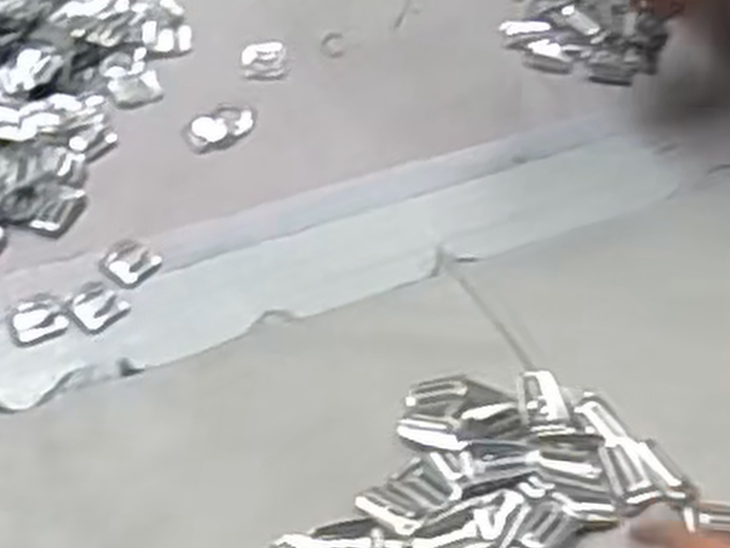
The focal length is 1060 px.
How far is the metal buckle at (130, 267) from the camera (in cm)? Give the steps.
Opposite edges: (112, 280), (147, 246)
Physical span ~ 3.2 cm
Span in pixels = sqrt((147 - 112)**2 + (280 - 246)**2) = 49 px
Distance from the camera = focal length * physical span / span in pixels = 1060 * 3.2 / 49 = 69.2 cm
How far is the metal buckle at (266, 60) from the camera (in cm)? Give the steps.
Opposite edges: (240, 60), (287, 60)
Physical span ~ 3.7 cm
Span in pixels = 287 - 240 = 47 px
Distance from the camera = focal length * physical span / span in pixels = 1060 * 3.7 / 47 = 83.4 cm
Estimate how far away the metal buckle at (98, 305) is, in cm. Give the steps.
Opposite edges: (76, 325), (116, 290)
Physical span ~ 3.3 cm
Span in pixels = sqrt((116 - 76)**2 + (325 - 290)**2) = 53 px
Distance from the camera = focal length * physical span / span in pixels = 1060 * 3.3 / 53 = 66.0 cm
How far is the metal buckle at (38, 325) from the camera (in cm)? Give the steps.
Opposite edges: (10, 337), (69, 318)
Physical span ~ 3.8 cm
Span in pixels = sqrt((69 - 10)**2 + (337 - 318)**2) = 62 px
Distance from the camera = focal length * physical span / span in pixels = 1060 * 3.8 / 62 = 65.0 cm
